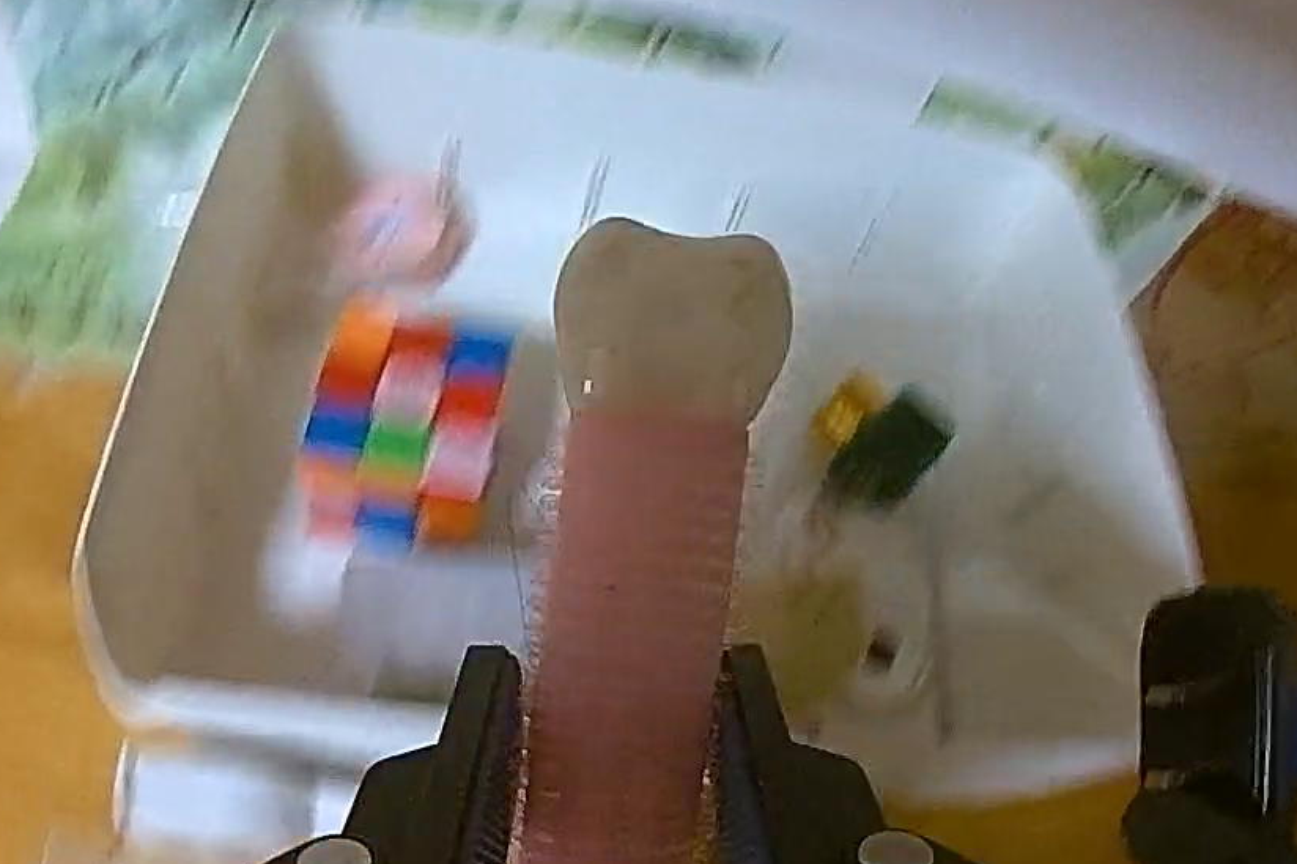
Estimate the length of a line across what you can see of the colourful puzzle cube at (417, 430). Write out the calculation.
Physical size ≈ 5.5 cm
Edges: (310, 411), (496, 445)
Size in pixels = sqrt((496 - 310)^2 + (445 - 411)^2) = 189 px
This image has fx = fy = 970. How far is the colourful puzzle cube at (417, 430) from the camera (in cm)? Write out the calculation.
Depth = focal length * physical size / size in pixels = 970 * 5.5 / 189 = 28.2 cm
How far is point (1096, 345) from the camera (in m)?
0.32
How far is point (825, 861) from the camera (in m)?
0.08
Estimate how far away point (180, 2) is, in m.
0.31
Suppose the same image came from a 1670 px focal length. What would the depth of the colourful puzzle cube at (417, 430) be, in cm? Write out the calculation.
Depth = focal length * physical size / size in pixels = 1670 * 5.5 / 189 = 48.6 cm
